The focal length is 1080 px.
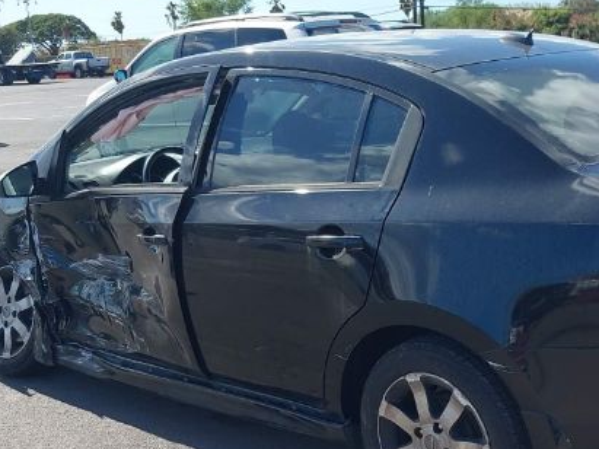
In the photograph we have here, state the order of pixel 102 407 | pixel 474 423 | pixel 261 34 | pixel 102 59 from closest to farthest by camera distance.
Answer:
pixel 474 423, pixel 102 407, pixel 261 34, pixel 102 59

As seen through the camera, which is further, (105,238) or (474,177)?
(105,238)

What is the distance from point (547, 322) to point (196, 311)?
1.67 metres

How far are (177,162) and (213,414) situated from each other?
1.21 m

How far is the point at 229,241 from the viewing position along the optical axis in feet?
13.9

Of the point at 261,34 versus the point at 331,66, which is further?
the point at 261,34

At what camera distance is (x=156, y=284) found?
462 cm

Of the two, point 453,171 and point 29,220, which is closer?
point 453,171

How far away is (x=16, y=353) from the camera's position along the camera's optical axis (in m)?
5.80

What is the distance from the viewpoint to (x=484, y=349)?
3410 millimetres

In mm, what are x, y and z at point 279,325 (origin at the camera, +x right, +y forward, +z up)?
(-77, 4117, -384)

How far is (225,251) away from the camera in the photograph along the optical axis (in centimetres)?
426

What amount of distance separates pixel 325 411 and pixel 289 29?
9.76m

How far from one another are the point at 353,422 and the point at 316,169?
955 mm

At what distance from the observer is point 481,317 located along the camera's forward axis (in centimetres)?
339

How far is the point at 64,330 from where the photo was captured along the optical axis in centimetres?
536

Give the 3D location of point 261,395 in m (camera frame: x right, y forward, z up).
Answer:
(-0.15, 4.30, -0.68)

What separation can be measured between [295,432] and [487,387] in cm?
101

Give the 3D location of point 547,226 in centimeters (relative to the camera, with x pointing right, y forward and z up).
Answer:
(77, 331, 0)

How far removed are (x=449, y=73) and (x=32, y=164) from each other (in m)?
2.45

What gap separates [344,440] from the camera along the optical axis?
13.2 ft

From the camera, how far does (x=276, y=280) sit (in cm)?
408

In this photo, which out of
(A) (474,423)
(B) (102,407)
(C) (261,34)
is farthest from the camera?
(C) (261,34)
